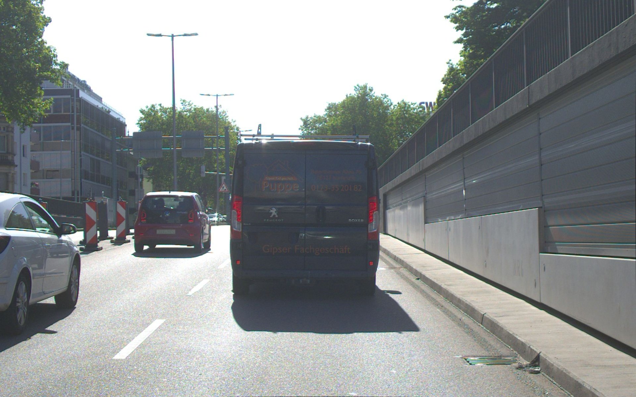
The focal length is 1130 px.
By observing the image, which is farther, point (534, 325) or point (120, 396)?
point (534, 325)

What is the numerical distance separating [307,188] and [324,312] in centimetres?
179

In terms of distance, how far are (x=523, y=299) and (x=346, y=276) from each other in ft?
7.61

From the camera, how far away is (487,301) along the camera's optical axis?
1376cm

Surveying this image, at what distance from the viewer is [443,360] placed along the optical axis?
999cm

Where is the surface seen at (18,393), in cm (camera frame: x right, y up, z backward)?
(-218, -145, -833)

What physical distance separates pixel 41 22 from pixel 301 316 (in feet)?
160

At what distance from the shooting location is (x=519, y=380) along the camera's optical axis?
29.6 ft

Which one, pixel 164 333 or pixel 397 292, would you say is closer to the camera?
pixel 164 333

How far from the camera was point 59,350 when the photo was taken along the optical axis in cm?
1051

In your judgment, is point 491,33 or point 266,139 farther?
point 491,33

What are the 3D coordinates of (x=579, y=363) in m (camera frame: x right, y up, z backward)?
(2.08, -1.32, -8.93)

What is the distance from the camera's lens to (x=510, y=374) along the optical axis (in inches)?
370

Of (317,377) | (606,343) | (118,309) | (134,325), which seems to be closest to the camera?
(317,377)

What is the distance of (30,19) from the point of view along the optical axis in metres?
58.9

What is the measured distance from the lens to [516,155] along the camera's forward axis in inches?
574

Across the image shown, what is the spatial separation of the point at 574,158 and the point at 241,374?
4.24 meters

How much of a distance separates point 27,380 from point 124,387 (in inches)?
31.2

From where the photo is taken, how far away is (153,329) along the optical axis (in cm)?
1193

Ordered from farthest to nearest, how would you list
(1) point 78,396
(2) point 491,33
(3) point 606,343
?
(2) point 491,33, (3) point 606,343, (1) point 78,396

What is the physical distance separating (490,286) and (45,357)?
7.52 metres

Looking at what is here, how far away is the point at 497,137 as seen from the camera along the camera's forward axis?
1576 centimetres

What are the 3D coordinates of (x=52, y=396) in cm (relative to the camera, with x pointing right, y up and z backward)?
(-191, -145, -821)
